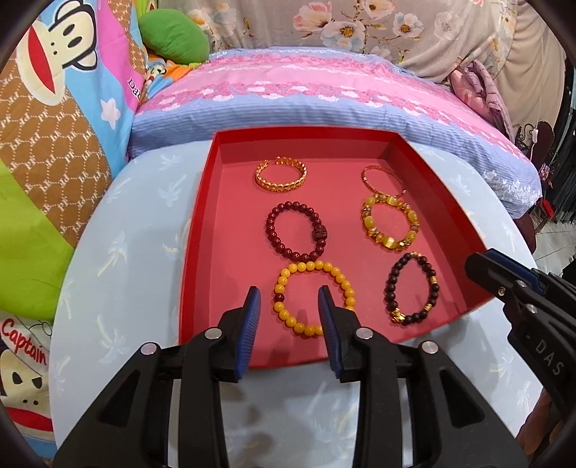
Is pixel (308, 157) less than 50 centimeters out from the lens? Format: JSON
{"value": true}

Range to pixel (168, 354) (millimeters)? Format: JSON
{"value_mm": 69}

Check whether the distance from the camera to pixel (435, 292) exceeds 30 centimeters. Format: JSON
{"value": false}

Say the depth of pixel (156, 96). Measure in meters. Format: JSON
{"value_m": 0.391}

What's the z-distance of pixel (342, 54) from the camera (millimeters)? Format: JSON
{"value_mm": 740}

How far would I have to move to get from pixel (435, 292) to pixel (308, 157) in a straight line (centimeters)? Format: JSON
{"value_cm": 21.8}

